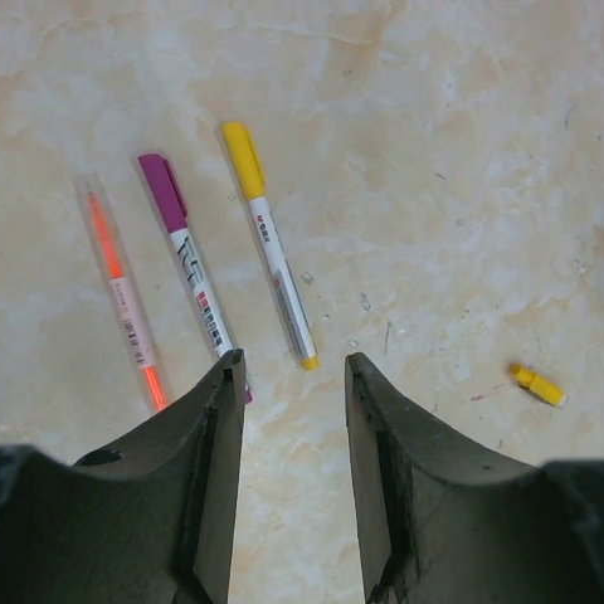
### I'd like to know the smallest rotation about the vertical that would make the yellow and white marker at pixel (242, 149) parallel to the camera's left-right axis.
71 deg.

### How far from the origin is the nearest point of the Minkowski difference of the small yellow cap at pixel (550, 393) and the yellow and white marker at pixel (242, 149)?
0.129 m.

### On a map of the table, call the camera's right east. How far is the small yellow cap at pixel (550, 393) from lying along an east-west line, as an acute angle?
31 deg.

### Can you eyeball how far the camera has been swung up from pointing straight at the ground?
14 deg.

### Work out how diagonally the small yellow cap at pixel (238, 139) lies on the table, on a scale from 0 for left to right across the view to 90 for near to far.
71 deg.

